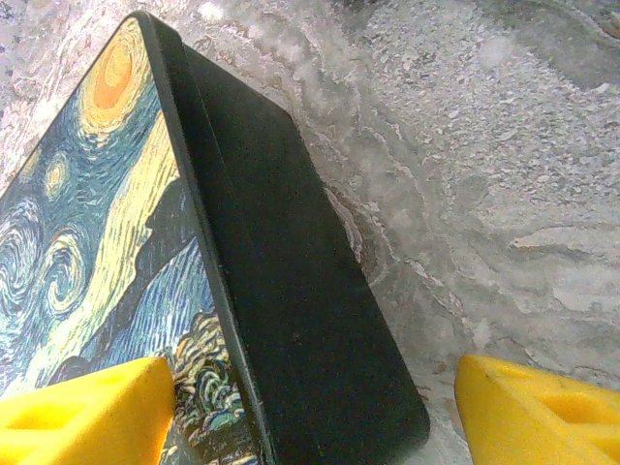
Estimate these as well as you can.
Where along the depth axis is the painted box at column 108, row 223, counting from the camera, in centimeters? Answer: 12.5
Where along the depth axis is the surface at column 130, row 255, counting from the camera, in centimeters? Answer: 11.5
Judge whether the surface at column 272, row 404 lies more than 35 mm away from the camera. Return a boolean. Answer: true
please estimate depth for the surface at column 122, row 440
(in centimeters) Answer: 7.1
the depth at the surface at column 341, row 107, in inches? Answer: 7.1
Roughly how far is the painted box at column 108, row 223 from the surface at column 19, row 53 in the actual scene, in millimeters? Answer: 561
